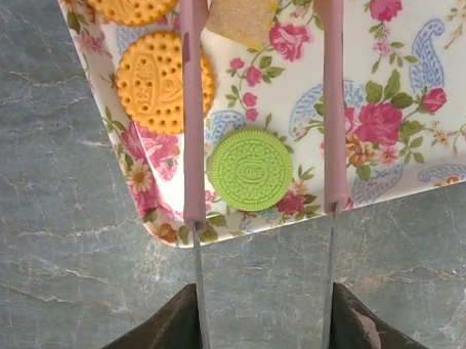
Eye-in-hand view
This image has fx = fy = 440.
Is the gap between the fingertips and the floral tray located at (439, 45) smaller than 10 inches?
Yes

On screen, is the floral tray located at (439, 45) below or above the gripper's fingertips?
Above

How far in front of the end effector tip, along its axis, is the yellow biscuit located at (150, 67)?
11.7 centimetres

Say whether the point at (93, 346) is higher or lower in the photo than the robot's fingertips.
Lower

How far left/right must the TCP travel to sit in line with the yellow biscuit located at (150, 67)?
Left by 5.5 centimetres

